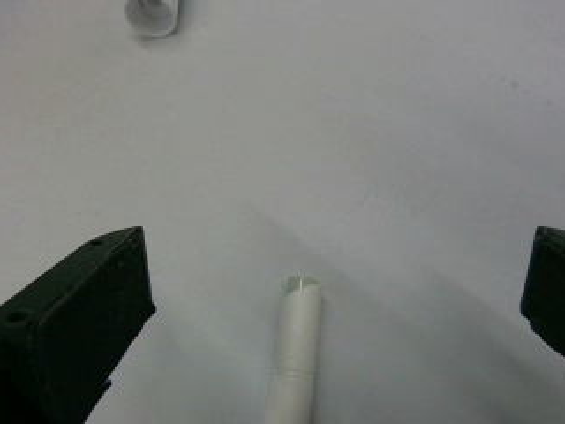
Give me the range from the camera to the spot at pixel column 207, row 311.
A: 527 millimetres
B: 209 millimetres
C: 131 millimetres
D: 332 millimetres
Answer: C
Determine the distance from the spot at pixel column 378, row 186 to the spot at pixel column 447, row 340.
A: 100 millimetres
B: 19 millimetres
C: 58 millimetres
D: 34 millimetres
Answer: C
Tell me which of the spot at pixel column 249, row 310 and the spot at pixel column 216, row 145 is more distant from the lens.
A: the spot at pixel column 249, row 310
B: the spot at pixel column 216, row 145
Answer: B
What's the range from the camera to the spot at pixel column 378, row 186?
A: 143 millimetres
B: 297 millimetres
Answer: A
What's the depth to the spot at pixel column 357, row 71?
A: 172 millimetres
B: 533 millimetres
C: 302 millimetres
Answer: A
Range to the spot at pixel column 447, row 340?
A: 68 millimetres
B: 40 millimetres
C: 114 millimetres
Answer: C
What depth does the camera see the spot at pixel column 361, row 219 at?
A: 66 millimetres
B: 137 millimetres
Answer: B
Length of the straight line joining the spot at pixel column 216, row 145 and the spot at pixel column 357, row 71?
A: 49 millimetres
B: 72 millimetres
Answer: B
